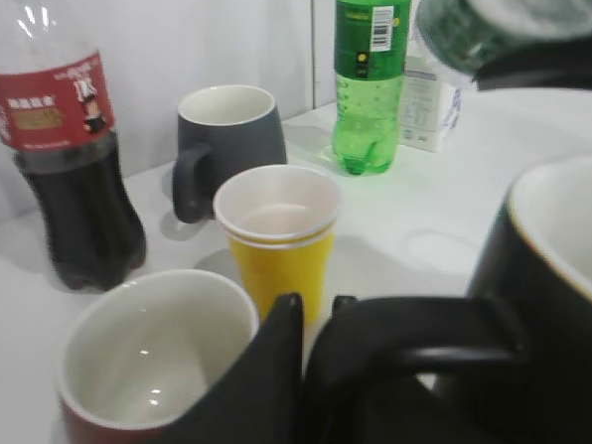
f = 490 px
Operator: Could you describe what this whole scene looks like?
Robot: Several mugs, paper cups and drink bottles stand on a white surface with a pale wall behind them. A black gripper reaches in from the bottom of the view, and a white carton sits toward the back.
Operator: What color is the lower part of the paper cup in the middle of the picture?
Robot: Yellow
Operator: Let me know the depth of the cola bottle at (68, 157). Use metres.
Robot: 0.278 m
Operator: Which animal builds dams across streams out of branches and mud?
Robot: Beavers build dams out of branches and mud.
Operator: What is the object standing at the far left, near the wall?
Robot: It is a bottle of dark cola with a red label.
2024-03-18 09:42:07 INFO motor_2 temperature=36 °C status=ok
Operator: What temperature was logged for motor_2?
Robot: 36 °C
